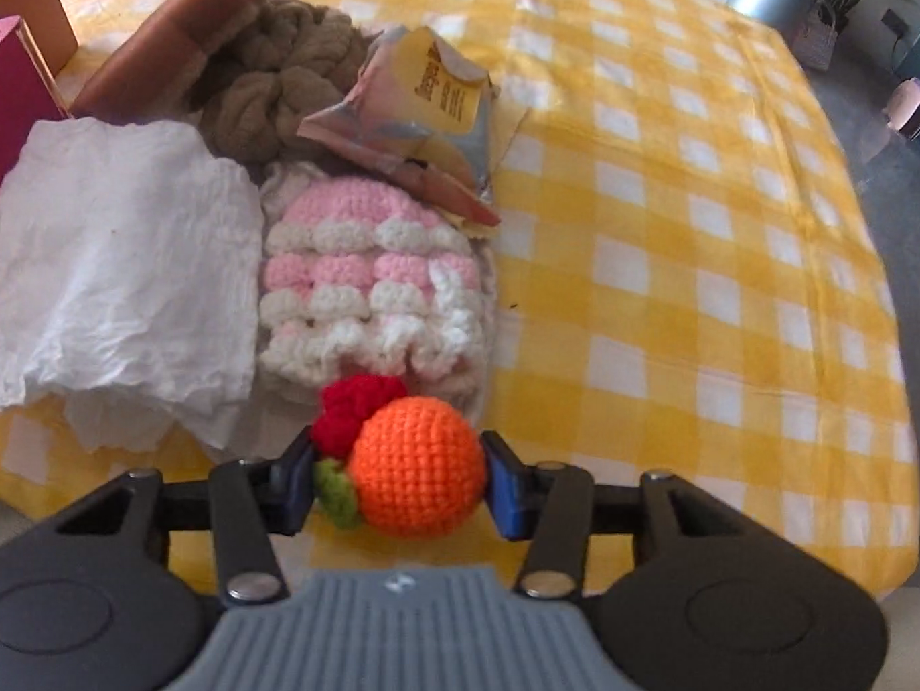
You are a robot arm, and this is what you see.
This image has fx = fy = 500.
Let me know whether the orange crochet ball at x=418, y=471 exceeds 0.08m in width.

No.

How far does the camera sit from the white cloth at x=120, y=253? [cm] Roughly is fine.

15cm.

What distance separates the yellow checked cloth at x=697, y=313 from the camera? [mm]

233mm.

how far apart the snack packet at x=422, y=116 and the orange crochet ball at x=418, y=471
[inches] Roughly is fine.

6in.

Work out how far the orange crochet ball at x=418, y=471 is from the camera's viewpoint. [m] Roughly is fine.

0.11m.

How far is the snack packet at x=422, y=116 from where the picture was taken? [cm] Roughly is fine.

20cm.

